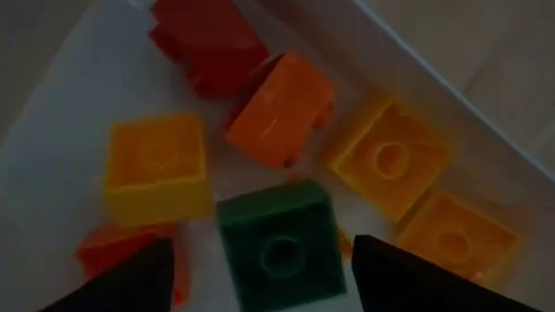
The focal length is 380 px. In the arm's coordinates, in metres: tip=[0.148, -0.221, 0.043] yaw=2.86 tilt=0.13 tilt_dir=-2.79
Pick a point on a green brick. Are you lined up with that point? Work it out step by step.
Green brick: pixel (279, 249)
Where the gripper would land: (264, 244)
Error right in the picture ≈ 0.005 m
Error up in the picture ≈ -0.003 m
Picture right, in the arm's axes = (cos(yaw), sin(yaw)) = (cos(2.86), sin(2.86)) = (-0.961, 0.278)
Picture up, in the arm's axes = (-sin(yaw), cos(yaw)) = (-0.278, -0.961)
Move = error right × picture right + error up × picture up = 0.005 × (-0.961, 0.278) + (-0.003) × (-0.278, -0.961) = (-0.004, 0.004) m
Goal = tip + move = (0.148, -0.221) + (-0.004, 0.004) = (0.144, -0.217) m
Distance to move = √((-0.004)² + 0.004²) = 0.006 m
Lined up (within 0.02 m)? 0.006 < 0.02, so yes
